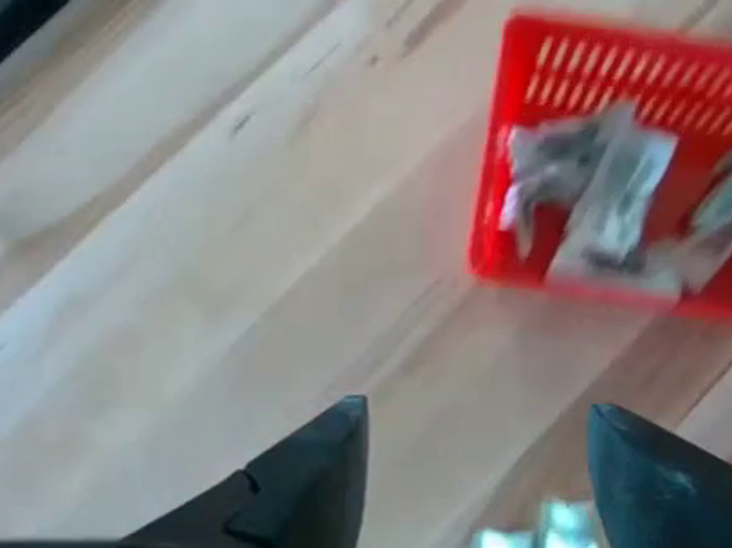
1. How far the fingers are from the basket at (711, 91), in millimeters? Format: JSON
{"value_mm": 226}
